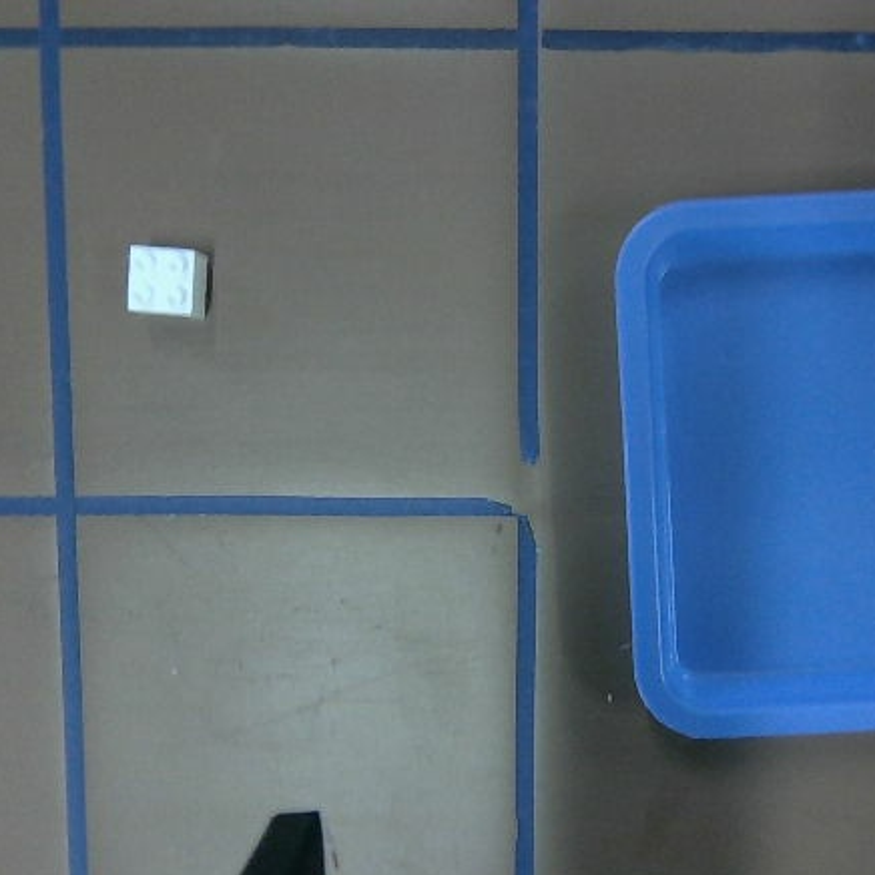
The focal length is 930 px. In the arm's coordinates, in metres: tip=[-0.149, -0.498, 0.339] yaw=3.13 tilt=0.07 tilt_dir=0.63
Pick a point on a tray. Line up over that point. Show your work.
Tray: pixel (641, 502)
Spot straight below the gripper: (598, 498)
Error right in the picture ≈ 0.021 m
Error up in the picture ≈ 0.005 m
Picture right, in the arm's axes = (cos(yaw), sin(yaw)) = (cos(3.13), sin(3.13)) = (-1.000, 0.012)
Picture up, in the arm's axes = (-sin(yaw), cos(yaw)) = (-0.012, -1.000)
Move = error right · picture right + error up · picture up = 0.021 · (-1.000, 0.012) + 0.005 · (-0.012, -1.000) = (-0.021, -0.005) m
New position = tip + move = (-0.149, -0.498) + (-0.021, -0.005) = (-0.170, -0.503) m
Length of the move = √((-0.021)² + (-0.005)²) = 0.022 m
Lined up before moving (within 0.02 m)? 0.022 ≥ 0.02, so no
